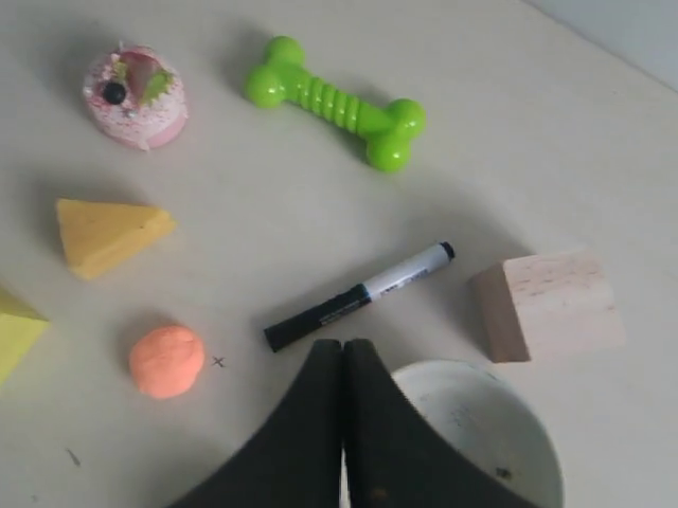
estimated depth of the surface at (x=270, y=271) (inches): 14.8
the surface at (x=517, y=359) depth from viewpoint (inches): 13.0
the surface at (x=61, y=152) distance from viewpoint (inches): 15.4
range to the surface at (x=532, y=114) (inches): 16.7
